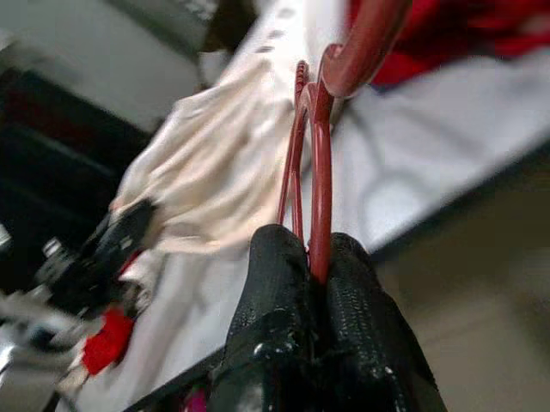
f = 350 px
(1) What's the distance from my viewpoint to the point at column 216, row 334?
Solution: About 26.7 centimetres
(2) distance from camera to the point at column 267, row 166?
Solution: About 28.8 centimetres
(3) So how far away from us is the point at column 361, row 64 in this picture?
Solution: About 6.2 centimetres
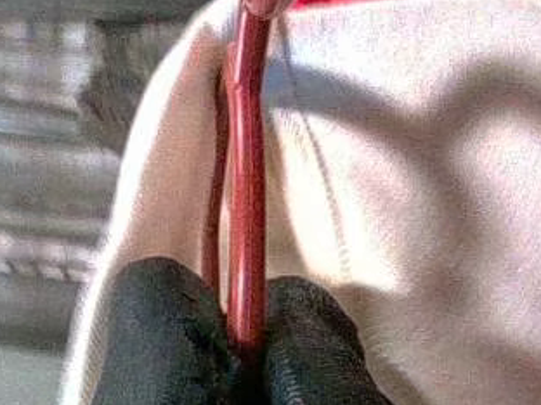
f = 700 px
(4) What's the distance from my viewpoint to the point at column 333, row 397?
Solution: About 6.9 centimetres
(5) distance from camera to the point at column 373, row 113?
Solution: About 12.1 centimetres
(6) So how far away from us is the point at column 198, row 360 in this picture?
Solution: About 6.8 centimetres
